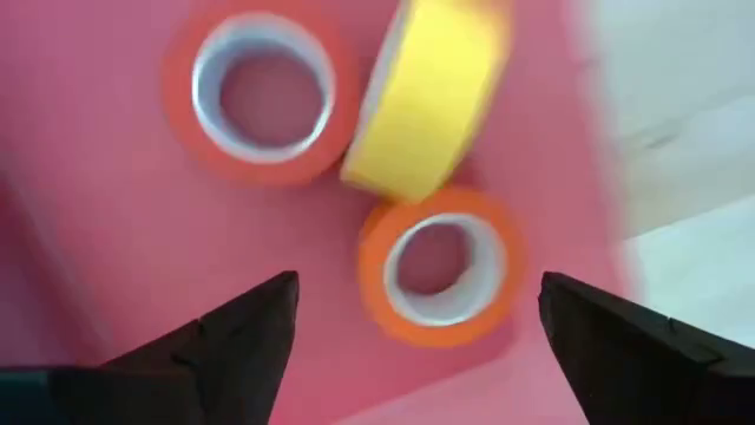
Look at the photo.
Is the orange tape roll located at (242, 28) less than 20 cm from where the fingers end? Write 1 for yes and 0 for no.
1

the depth at the yellow tape roll located at (446, 47) in centimeters? No need to be exact.
9 cm, roughly.

In the image from the wrist camera, what shift lines the gripper up on the yellow tape roll located at (446, 47) in centimeters? No need to be exact.
0 cm right and 6 cm up, roughly.

